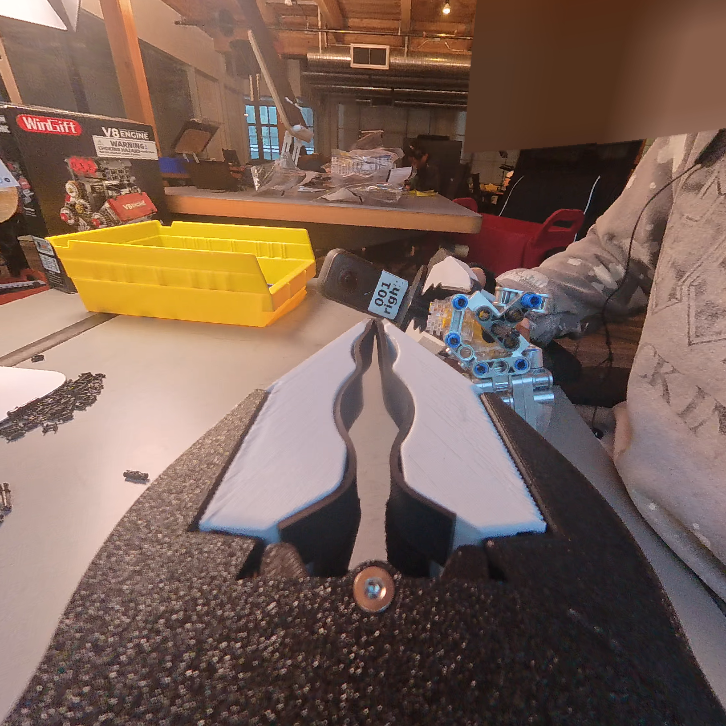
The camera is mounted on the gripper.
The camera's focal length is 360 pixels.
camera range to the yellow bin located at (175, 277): 48 cm
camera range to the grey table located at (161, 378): 38 cm
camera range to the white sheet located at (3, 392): 34 cm
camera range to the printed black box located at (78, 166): 56 cm
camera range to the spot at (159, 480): 7 cm
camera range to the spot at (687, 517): 20 cm
